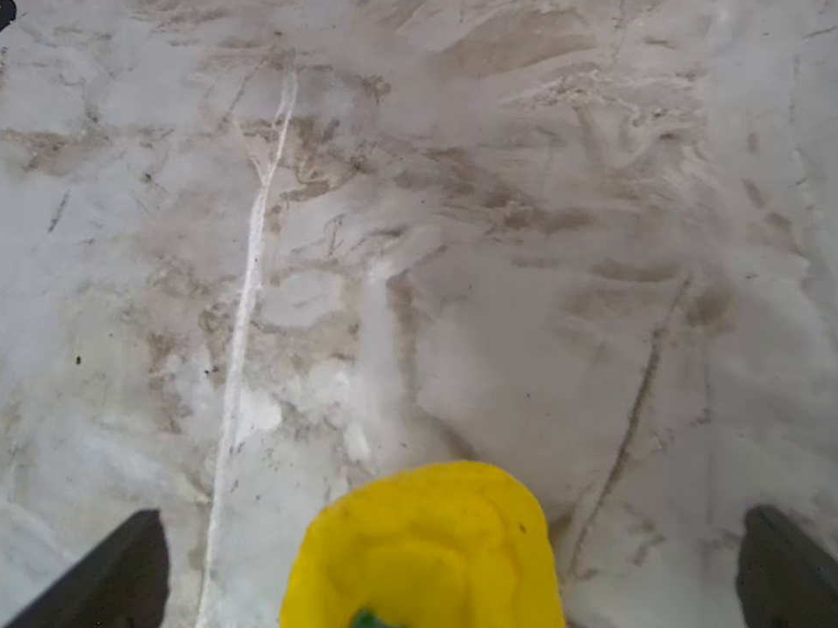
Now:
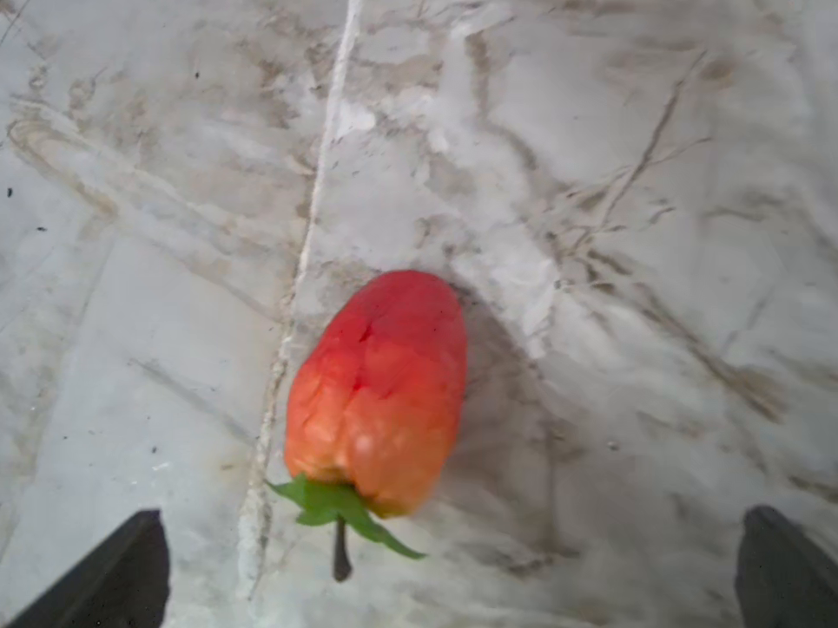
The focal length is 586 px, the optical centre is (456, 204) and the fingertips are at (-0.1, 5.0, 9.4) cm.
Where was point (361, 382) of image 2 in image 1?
out of view
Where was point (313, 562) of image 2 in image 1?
out of view
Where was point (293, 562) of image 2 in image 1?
out of view
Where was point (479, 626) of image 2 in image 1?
out of view
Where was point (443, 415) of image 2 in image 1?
out of view
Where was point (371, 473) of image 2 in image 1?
out of view
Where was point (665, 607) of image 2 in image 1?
out of view
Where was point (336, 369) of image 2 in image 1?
out of view
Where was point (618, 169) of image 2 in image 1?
[587, 476]
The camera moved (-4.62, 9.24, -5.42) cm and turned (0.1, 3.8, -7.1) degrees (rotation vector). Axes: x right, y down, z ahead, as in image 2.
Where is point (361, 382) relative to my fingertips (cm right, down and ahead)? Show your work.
In image 1: out of view, so can't triangulate
Depth ≈ 16.0 cm
Right of the camera ≈ -2.6 cm
Down from the camera ≈ 4.6 cm
From the fingertips = (right, down, depth) - fingertips = (-2.6, 4.6, 16.0) - (-0.1, 5.0, 9.4) = (-2.5, -0.4, 6.6) cm
Would the fingertips close on that exact spot? no
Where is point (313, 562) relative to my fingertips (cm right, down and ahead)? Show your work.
In image 1: out of view, so can't triangulate
Depth ≈ 18.4 cm
Right of the camera ≈ -4.5 cm
Down from the camera ≈ 10.6 cm
From the fingertips = (right, down, depth) - fingertips = (-4.5, 10.6, 18.4) - (-0.1, 5.0, 9.4) = (-4.4, 5.6, 9.0) cm
Would the fingertips close on that exact spot? no
